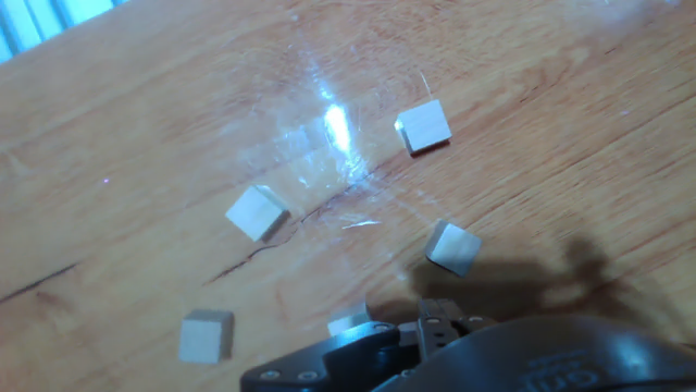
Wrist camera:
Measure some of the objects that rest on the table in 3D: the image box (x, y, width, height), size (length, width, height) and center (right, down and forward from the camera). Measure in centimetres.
1. white wooden cube: [178, 309, 56, 55], [3.4, 3.3, 3.2], [-10.3, 10.3, 37.1] cm
2. white wooden cube: [226, 185, 63, 57], [3.3, 3.1, 3.0], [-6.6, 1.3, 37.0] cm
3. white wooden cube: [425, 220, 57, 57], [3.2, 3.1, 2.8], [7.7, 3.8, 36.7] cm

